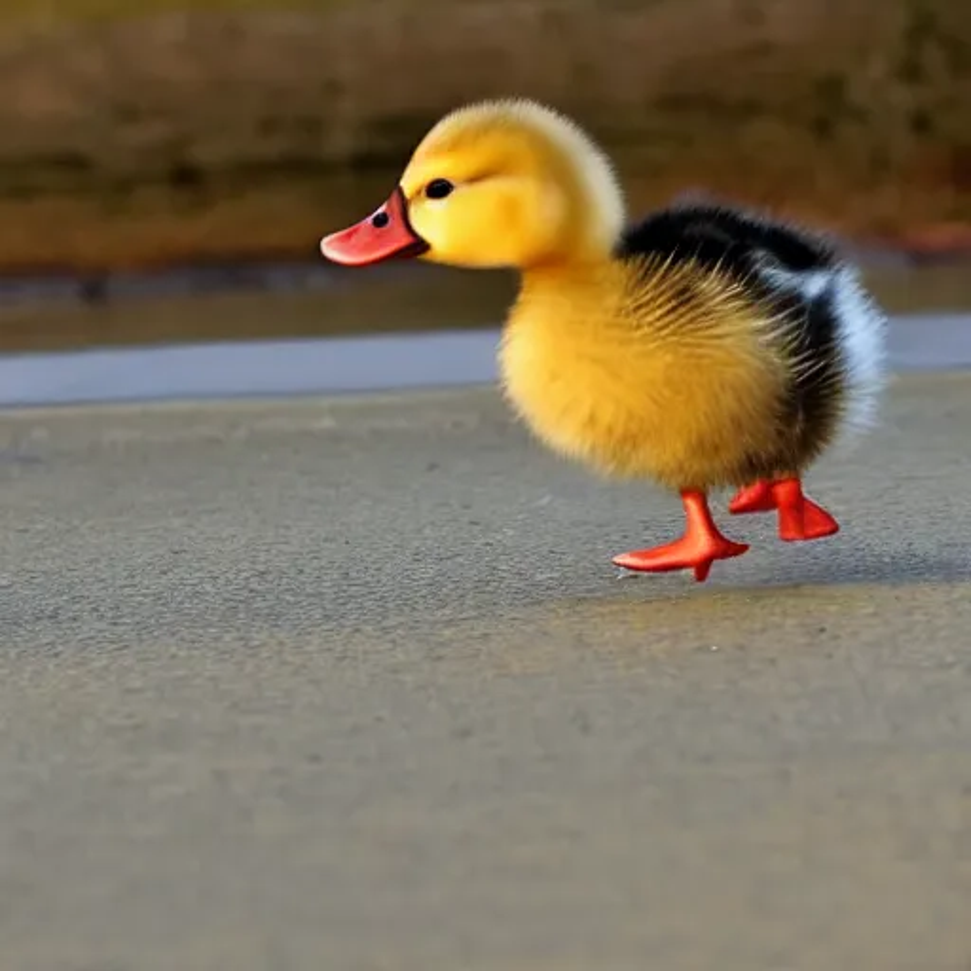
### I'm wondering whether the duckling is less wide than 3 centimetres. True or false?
false

